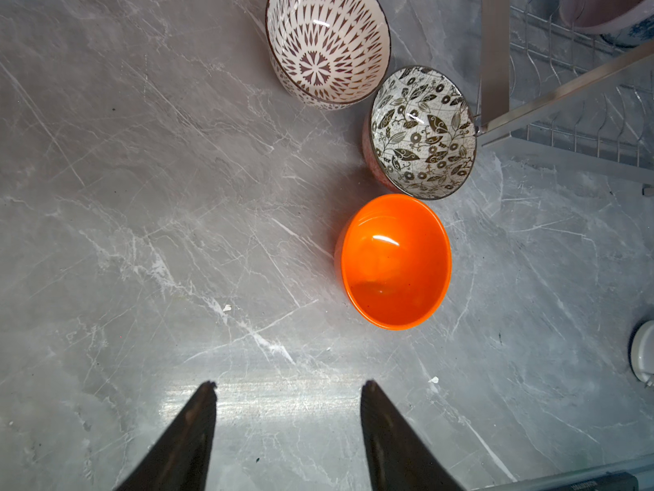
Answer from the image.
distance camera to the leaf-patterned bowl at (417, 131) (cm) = 30.2
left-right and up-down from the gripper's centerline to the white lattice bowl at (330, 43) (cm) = right: 4.0 and up: 12.9
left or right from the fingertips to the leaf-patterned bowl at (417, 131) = right
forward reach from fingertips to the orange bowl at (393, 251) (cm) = 18.3
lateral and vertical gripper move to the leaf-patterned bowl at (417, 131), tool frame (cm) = right: 14.0 and up: 5.2
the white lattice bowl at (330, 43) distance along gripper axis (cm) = 26.7
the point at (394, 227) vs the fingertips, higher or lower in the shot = higher
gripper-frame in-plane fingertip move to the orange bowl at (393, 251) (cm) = right: 10.5 and down: 4.7
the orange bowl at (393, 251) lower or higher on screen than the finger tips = higher
